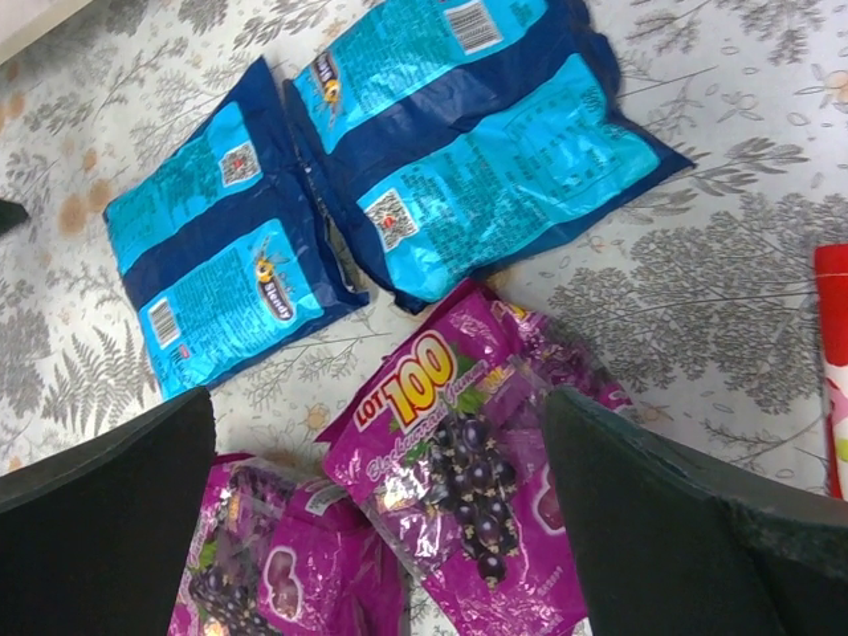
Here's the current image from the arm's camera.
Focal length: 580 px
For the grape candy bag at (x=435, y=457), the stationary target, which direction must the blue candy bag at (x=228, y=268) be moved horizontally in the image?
right
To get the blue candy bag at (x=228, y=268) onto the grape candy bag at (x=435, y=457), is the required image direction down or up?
down
